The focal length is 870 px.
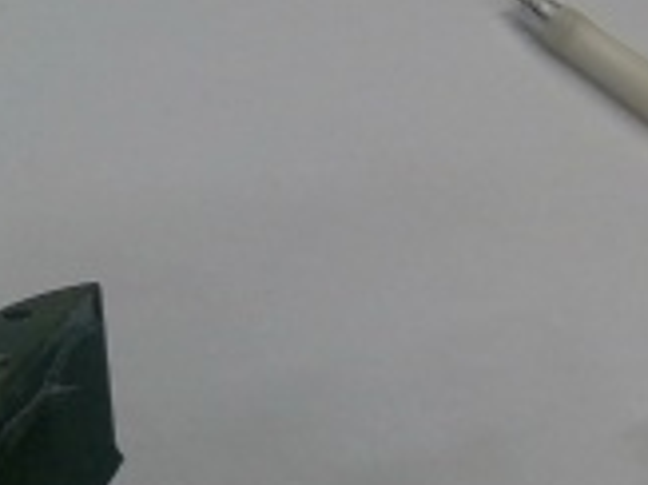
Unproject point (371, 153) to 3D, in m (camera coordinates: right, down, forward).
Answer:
(0.011, -0.020, 0.204)

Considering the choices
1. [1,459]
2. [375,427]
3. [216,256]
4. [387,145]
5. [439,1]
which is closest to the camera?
[1,459]

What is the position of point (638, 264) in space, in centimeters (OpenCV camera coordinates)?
(7.1, 0.5, 19.5)

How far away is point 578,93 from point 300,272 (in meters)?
0.102

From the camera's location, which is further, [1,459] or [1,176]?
[1,176]

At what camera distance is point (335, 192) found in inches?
7.61

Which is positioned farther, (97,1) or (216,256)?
(97,1)

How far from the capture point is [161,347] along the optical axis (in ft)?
0.524

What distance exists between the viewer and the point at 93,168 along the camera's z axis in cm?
18.6

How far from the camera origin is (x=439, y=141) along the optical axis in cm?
21.0

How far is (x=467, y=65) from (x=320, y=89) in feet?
0.142

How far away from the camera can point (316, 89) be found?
216 mm

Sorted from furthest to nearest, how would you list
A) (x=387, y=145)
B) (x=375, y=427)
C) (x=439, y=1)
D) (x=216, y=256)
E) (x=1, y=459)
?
(x=439, y=1) → (x=387, y=145) → (x=216, y=256) → (x=375, y=427) → (x=1, y=459)

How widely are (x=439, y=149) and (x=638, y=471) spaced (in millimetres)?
88

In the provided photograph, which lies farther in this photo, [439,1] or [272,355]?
[439,1]

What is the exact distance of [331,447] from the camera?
0.152 metres

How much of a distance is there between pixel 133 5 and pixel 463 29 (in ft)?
0.289

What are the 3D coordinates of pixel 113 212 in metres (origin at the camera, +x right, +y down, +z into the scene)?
(-0.043, -0.006, 0.179)

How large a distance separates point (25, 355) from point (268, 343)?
8.8 centimetres

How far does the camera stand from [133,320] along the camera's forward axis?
16.3cm

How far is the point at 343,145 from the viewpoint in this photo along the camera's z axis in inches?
8.04

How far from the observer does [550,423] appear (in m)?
0.163

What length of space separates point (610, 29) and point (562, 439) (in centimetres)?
14.3
